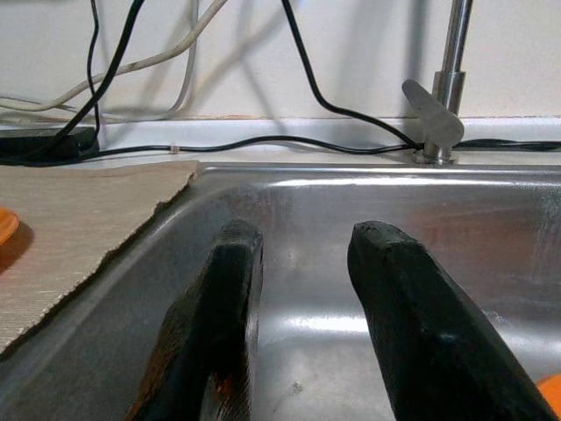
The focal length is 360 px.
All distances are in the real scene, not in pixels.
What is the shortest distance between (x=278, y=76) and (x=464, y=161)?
235mm

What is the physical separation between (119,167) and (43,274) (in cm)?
20.3

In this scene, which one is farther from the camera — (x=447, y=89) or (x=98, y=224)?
(x=447, y=89)

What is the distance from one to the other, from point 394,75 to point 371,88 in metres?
0.03

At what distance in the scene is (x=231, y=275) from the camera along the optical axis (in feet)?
0.23

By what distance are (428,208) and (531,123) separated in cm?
19.4

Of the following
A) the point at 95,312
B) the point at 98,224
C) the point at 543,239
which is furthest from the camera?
the point at 543,239

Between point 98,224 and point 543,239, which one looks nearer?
point 98,224

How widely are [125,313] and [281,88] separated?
322 mm

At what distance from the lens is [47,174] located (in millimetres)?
367

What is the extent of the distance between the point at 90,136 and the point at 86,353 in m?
0.34

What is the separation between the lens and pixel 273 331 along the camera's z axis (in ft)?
1.17

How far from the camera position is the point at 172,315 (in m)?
0.07

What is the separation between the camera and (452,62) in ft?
1.11

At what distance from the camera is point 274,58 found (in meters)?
0.42

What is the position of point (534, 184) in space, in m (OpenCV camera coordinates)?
(0.243, -0.018, 0.326)

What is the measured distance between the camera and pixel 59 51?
1.418 feet

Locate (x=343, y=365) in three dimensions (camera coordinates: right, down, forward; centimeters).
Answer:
(6.6, 15.9, 34.2)

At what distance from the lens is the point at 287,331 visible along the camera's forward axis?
361 millimetres

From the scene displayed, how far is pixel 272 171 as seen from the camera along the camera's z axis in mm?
358

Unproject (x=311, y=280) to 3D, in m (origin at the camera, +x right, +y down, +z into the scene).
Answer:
(0.037, 0.080, 0.369)

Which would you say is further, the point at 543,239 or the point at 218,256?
the point at 543,239

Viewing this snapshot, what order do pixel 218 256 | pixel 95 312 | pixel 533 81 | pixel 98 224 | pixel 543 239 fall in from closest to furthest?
1. pixel 218 256
2. pixel 95 312
3. pixel 98 224
4. pixel 543 239
5. pixel 533 81
